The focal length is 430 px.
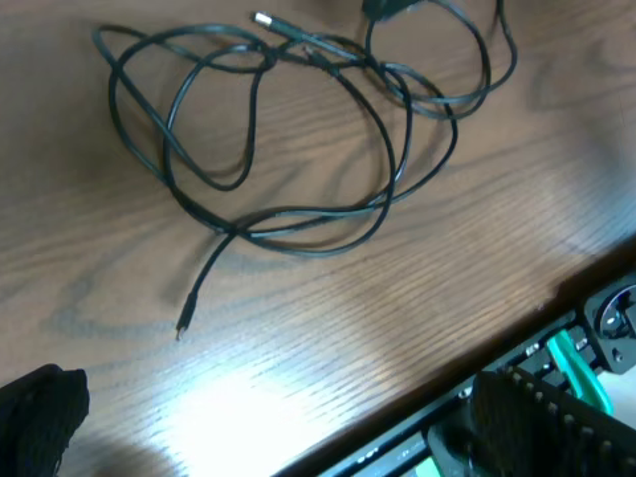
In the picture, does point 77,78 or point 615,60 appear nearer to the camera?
point 77,78

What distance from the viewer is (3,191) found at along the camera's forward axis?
0.27 metres

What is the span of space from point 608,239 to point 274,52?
35.7 cm

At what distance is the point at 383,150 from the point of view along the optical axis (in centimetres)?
36.7

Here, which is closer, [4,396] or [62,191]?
[4,396]

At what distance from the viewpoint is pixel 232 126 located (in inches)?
12.93

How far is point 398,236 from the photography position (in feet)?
1.18

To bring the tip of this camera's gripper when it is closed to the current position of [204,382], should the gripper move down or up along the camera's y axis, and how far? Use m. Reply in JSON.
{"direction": "down", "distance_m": 0.068}

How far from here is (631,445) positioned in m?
0.07

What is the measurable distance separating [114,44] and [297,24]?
147 millimetres

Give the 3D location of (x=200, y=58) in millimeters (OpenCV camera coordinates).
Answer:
(-92, -139, 327)

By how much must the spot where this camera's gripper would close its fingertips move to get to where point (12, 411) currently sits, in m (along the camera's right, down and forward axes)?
(-0.042, -0.005, -0.028)

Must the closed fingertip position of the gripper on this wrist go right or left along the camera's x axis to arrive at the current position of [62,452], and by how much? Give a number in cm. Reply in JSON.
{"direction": "left", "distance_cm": 4.1}

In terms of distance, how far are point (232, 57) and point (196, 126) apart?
0.214 ft

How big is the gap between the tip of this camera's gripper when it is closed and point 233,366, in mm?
226

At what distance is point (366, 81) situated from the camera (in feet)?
1.22

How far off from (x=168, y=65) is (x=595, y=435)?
336mm

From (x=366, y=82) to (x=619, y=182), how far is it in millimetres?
277

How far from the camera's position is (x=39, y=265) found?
273 millimetres

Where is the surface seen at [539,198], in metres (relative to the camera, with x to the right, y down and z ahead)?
(0.203, -0.037, 0.412)

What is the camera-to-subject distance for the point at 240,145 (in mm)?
328

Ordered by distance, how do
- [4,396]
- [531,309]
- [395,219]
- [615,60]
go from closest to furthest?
1. [4,396]
2. [395,219]
3. [531,309]
4. [615,60]

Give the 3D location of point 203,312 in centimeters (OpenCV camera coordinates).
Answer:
(-8.3, 5.3, 30.4)

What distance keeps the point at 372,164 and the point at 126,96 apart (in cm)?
19.9

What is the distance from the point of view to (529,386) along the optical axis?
0.08 meters

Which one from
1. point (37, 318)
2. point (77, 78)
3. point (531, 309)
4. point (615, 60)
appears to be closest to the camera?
point (37, 318)
